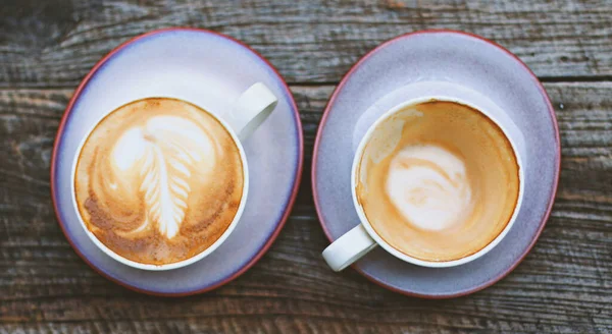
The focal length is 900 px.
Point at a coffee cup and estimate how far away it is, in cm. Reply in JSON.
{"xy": [165, 178], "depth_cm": 48.9}
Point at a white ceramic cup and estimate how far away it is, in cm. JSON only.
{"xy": [239, 131], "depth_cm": 49.6}
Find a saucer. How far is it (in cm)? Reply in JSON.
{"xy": [398, 88], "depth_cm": 51.3}
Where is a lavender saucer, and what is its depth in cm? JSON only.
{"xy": [210, 90], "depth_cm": 52.1}
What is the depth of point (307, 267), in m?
0.556
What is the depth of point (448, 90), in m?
0.514
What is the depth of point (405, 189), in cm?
52.5
